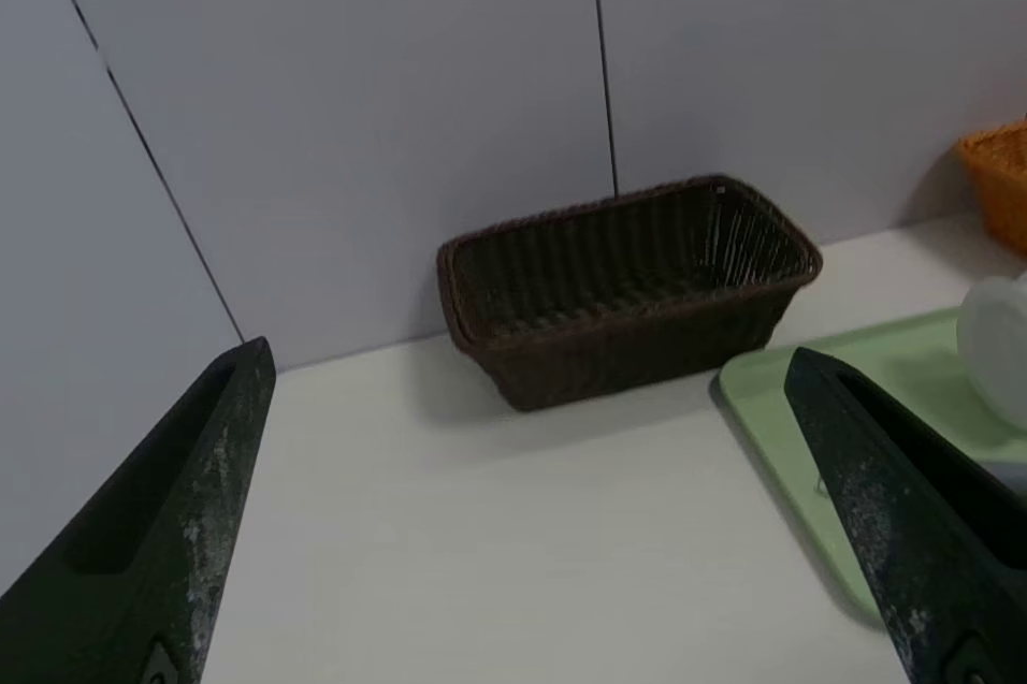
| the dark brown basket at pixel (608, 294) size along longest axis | 0.293 meters |
